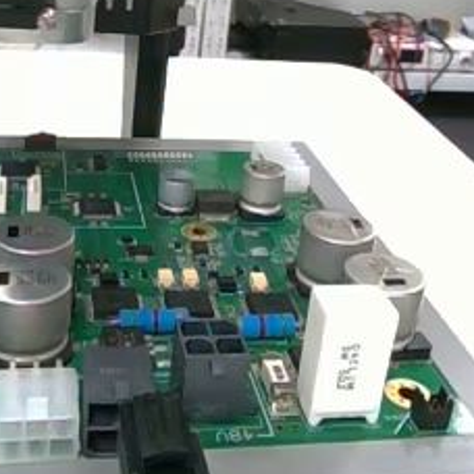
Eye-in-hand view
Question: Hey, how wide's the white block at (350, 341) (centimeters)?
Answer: 1.6

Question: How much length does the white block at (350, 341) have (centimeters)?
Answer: 2.5

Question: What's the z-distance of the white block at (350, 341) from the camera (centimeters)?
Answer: 14.9

